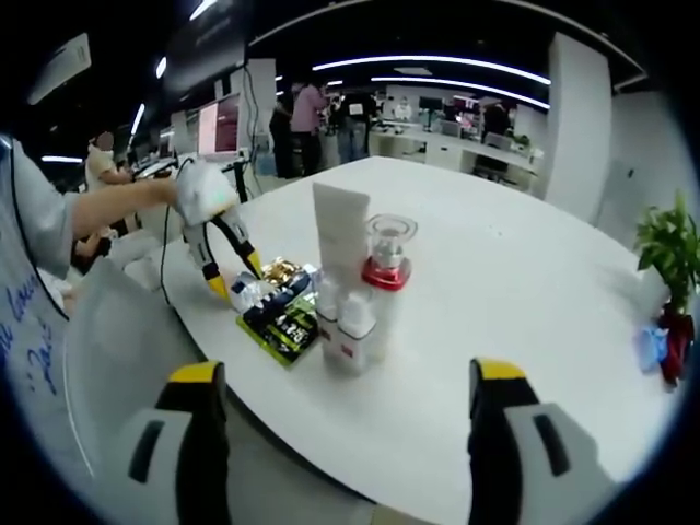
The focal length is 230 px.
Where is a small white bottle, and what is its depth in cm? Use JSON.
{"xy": [356, 319], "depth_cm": 18.2}
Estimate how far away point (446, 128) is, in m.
3.223
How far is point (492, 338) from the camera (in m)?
0.260
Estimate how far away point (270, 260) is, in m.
0.415
